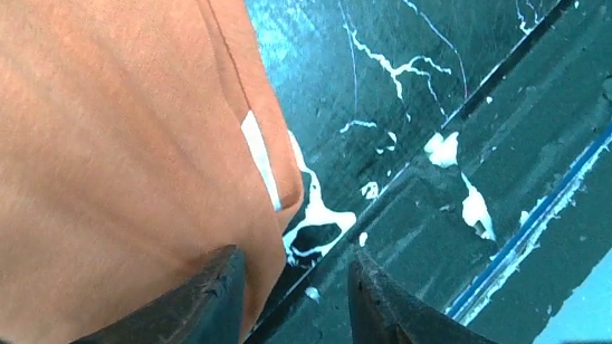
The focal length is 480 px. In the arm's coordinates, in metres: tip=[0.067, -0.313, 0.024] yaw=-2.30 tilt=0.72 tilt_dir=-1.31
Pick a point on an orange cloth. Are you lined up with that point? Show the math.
Orange cloth: at (51, 79)
Where the gripper would land if lowered vertically: (279, 247)
Offset right in the picture ≈ -0.060 m
Offset up in the picture ≈ 0.055 m
Picture right, in the arm's axes = (cos(yaw), sin(yaw)) = (cos(-2.30), sin(-2.30)) = (-0.666, -0.746)
Picture up, in the arm's axes = (-sin(yaw), cos(yaw)) = (0.746, -0.666)
Move = offset right × picture right + offset up × picture up = -0.060 × (-0.666, -0.746) + 0.055 × (0.746, -0.666) = (0.081, 0.008) m
Goal = tip + move = (0.067, -0.313) + (0.081, 0.008) = (0.148, -0.305) m
Length of the move = √(0.081² + 0.008²) = 0.081 m
Lined up (within 0.02 m)? 0.081 ≥ 0.02, so no
